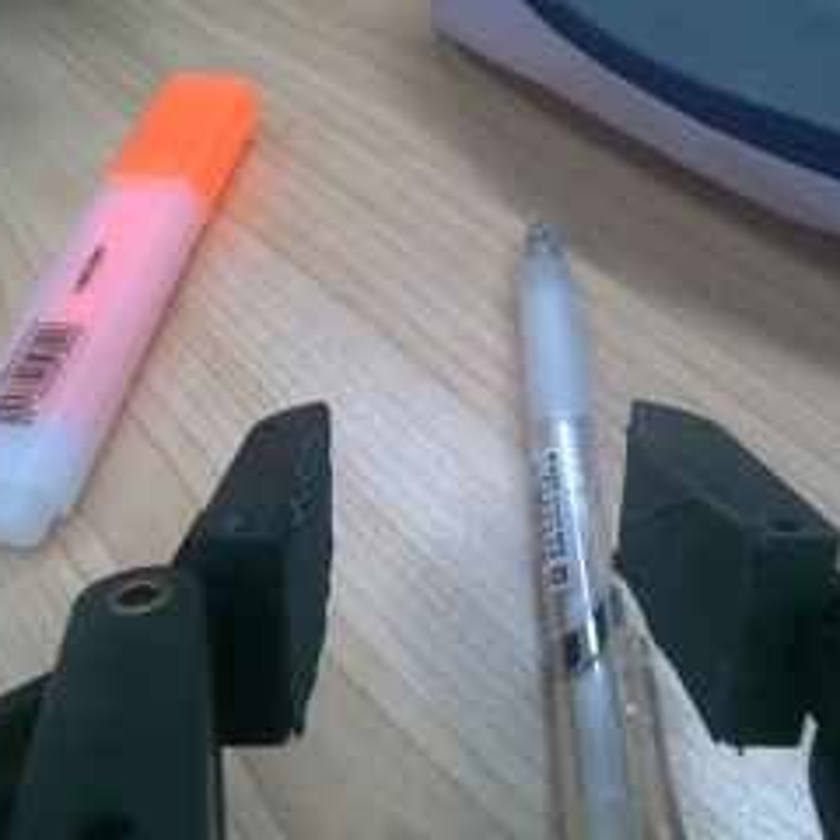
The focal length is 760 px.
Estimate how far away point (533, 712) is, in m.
0.112
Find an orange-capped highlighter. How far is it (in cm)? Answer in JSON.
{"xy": [15, 453], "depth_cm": 12.8}
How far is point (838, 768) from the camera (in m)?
0.067
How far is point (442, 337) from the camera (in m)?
0.154
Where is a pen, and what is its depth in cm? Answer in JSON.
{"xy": [610, 743], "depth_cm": 10.6}
